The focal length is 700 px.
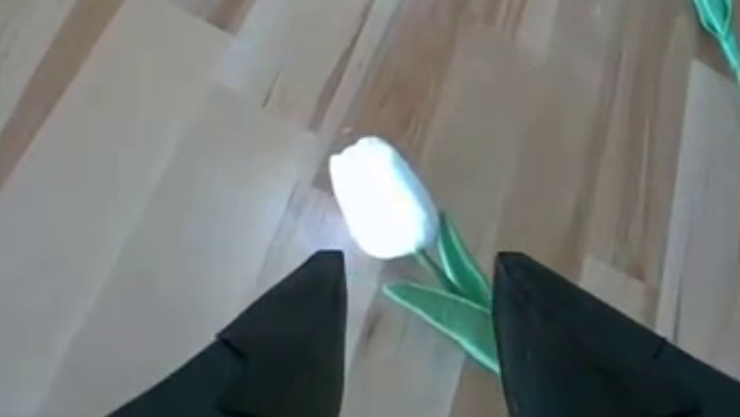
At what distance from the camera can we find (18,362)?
21.8 cm

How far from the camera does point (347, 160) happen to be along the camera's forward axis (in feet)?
0.819

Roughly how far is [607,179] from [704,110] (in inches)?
3.47

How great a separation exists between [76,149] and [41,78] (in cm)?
2.9

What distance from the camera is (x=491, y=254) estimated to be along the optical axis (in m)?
0.297

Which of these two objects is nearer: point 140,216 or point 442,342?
point 140,216

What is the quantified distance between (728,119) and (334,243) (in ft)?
0.808

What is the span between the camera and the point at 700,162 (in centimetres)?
36.2

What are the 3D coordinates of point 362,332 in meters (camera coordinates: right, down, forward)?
(-0.003, 0.046, 0.265)

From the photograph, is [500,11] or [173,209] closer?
[173,209]

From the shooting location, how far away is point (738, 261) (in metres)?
0.352

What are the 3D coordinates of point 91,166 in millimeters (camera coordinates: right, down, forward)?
(-98, -15, 243)

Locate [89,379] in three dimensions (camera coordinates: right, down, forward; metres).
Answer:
(-0.090, 0.054, 0.224)

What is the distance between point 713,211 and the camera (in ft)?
1.167

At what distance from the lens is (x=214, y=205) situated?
25.6 centimetres

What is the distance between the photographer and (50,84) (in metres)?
0.245

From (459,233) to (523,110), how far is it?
0.074 meters

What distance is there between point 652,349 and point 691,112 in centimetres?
33.6

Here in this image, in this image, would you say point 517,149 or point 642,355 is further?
point 517,149

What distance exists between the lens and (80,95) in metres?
0.248

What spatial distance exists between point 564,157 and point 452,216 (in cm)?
7.1

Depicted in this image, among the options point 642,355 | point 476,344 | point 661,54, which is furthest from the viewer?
point 661,54

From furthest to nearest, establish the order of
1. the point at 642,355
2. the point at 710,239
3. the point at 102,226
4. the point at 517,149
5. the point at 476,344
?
1. the point at 710,239
2. the point at 517,149
3. the point at 476,344
4. the point at 102,226
5. the point at 642,355
